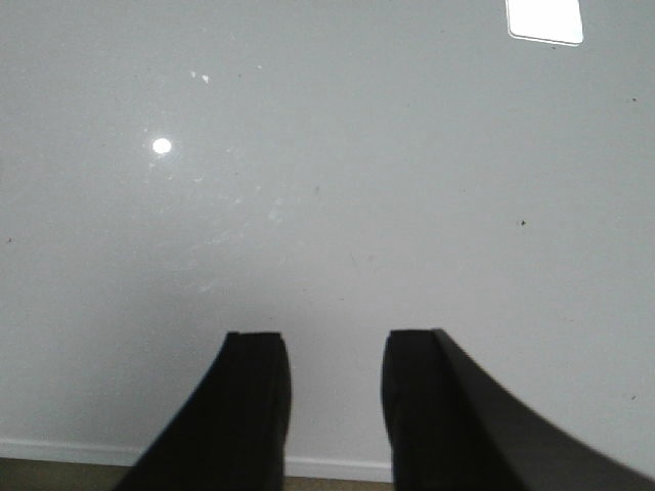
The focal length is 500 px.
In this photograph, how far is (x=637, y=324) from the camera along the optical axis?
1.140 feet

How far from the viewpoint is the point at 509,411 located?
7.4cm

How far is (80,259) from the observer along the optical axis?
323 millimetres

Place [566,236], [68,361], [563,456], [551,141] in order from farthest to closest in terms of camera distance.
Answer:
1. [551,141]
2. [566,236]
3. [68,361]
4. [563,456]

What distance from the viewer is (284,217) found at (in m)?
0.349

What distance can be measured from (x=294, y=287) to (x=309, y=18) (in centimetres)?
23.1

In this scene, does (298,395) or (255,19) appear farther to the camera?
(255,19)

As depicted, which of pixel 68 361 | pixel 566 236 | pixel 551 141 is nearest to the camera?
pixel 68 361

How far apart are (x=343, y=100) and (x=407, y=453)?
342 mm

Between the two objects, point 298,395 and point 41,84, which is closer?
point 298,395

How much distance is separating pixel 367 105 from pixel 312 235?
11.9cm

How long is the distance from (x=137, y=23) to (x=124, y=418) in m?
0.293

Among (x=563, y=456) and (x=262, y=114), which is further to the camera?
(x=262, y=114)

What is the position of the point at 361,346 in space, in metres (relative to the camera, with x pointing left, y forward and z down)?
(-0.024, 0.321, 0.072)

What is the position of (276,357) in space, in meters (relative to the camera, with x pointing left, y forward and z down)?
(0.009, 0.093, 0.023)

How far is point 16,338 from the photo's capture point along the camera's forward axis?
302 mm

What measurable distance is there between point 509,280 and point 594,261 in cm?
6.7

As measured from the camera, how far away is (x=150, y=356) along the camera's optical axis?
30.6 centimetres

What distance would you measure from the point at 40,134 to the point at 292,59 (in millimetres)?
191

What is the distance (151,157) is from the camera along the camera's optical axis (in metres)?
0.355

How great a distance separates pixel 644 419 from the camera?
0.323m

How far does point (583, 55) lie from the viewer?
0.436 m

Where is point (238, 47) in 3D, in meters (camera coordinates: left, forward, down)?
(0.067, 0.400, -0.147)
